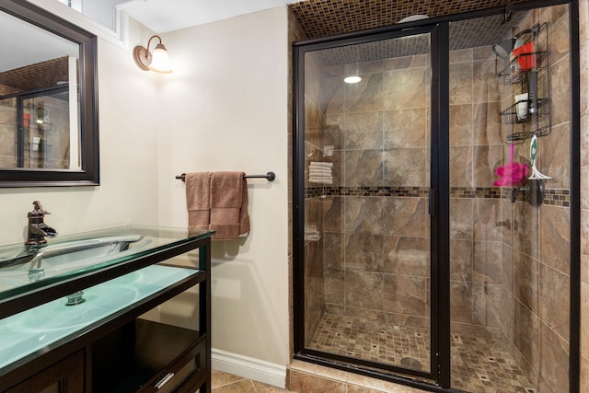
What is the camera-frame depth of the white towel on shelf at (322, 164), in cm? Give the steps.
Edge pixels: (309, 163), (333, 165)
True span parallel to the image plane ~ 15.6 cm
Span in pixels = sqrt((333 - 309)**2 + (165 - 163)**2) = 24 px
Focal length ~ 270 px
Depth = focal length * true span / span in pixels = 270 * 15.6 / 24 = 175.5 cm
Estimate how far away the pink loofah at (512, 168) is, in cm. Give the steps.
Edge pixels: (511, 143), (511, 187)
True span parallel to the image plane ~ 25.7 cm
Span in pixels = 187 - 143 = 44 px
Depth = focal length * true span / span in pixels = 270 * 25.7 / 44 = 157.7 cm
